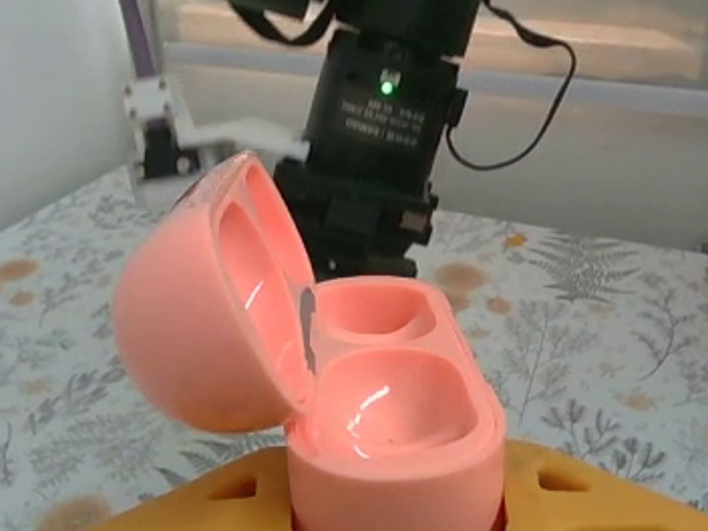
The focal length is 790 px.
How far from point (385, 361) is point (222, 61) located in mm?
911

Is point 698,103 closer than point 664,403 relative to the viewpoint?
No

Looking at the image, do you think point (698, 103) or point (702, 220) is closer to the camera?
point (698, 103)

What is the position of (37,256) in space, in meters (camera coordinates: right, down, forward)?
(-0.293, -0.009, 0.746)

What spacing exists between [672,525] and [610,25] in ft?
2.543

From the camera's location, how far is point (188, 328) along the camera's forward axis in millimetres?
69

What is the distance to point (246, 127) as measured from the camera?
1.094 feet

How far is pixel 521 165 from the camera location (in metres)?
0.863

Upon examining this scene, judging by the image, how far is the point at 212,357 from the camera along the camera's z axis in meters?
0.069

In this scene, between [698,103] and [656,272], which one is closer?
[656,272]

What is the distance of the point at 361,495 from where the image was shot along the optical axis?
0.069 meters

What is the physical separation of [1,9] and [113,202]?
0.223m

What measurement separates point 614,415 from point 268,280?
1.606 ft

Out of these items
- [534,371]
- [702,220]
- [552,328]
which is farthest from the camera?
[702,220]

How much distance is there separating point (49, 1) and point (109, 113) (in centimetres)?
15.7

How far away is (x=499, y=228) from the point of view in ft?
2.522

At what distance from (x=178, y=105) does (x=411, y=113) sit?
0.097 m

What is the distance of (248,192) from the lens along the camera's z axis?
0.092 m

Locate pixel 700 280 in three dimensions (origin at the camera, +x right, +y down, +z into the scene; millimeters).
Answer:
(299, 13, 673)

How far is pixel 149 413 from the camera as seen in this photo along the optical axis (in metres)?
0.547

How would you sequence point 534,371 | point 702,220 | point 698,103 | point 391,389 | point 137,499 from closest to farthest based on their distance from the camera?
point 391,389 → point 137,499 → point 534,371 → point 698,103 → point 702,220

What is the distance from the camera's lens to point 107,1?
90.8 cm

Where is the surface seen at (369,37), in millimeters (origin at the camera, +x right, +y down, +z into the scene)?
(6, -90, 305)
